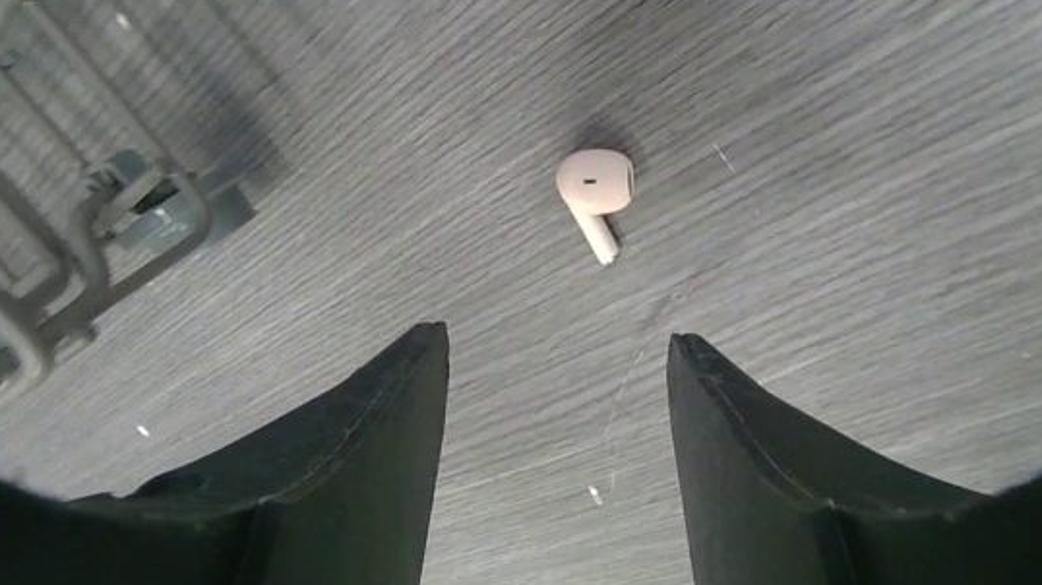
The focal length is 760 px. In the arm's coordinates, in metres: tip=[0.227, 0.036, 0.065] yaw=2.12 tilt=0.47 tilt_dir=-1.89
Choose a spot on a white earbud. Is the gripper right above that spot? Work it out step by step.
White earbud: at (593, 177)
Going straight down, the gripper lands at: (614, 238)
Offset right in the image: about -0.003 m
Offset up in the image: about 0.020 m
Image right, in the arm's axes = (cos(yaw), sin(yaw)) = (cos(2.12), sin(2.12)) = (-0.522, 0.853)
Image up, in the arm's axes = (-sin(yaw), cos(yaw)) = (-0.853, -0.522)
Move = offset right * image right + offset up * image up = -0.003 * (-0.522, 0.853) + 0.020 * (-0.853, -0.522) = (-0.015, -0.013) m
New position = tip + move = (0.227, 0.036) + (-0.015, -0.013) = (0.212, 0.023) m
Distance to move = sqrt((-0.015)^2 + (-0.013)^2) = 0.01985 m
Lined up (within 0.02 m)? 0.01985 < 0.02, so yes
